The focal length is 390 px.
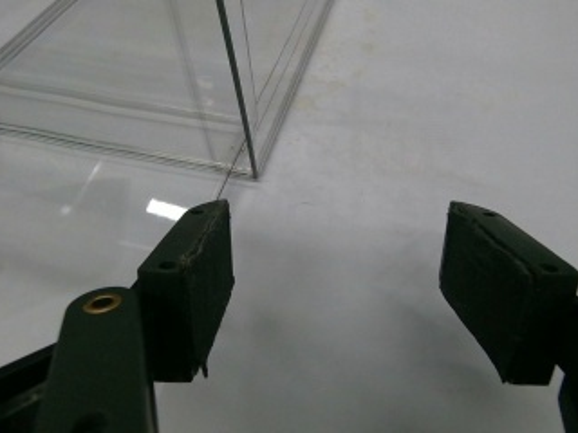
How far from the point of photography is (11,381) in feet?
0.207

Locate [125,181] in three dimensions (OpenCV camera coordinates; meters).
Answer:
(-0.063, -0.014, 0.154)

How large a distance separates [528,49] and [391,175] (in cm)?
10.9

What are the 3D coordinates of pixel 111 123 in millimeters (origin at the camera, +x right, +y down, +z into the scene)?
(-77, -41, 174)

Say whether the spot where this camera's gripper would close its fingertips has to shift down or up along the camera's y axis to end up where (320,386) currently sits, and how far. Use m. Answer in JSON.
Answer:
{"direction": "down", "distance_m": 0.040}

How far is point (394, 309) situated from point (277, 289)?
0.037 m

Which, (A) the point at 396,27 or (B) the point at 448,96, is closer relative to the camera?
(B) the point at 448,96

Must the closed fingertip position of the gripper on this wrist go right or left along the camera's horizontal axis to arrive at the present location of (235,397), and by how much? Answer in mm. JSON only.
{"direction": "left", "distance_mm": 28}

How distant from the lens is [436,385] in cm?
10.6

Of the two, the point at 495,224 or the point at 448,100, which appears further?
the point at 448,100

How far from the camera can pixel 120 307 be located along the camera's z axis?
0.067 meters

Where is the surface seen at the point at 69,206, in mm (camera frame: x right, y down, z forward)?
(-82, -4, 149)

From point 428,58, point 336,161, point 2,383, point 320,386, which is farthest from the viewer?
point 428,58

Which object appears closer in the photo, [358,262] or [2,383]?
[2,383]

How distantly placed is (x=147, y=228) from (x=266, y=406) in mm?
73

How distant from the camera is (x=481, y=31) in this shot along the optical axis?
0.194m

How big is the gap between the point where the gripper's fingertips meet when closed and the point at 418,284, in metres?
0.033

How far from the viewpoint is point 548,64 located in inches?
6.99

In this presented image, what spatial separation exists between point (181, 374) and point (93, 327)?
2.0cm

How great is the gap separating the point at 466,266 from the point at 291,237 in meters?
0.062

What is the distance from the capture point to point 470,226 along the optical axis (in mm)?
85

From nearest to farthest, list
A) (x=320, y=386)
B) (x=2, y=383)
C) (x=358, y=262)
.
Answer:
(x=2, y=383) < (x=320, y=386) < (x=358, y=262)

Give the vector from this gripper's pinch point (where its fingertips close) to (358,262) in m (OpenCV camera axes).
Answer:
(0.009, 0.009, 0.016)

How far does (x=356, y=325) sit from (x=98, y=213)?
0.100 meters

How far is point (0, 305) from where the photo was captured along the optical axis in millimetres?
129

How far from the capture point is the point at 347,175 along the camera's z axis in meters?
0.148

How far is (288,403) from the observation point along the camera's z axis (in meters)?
0.106
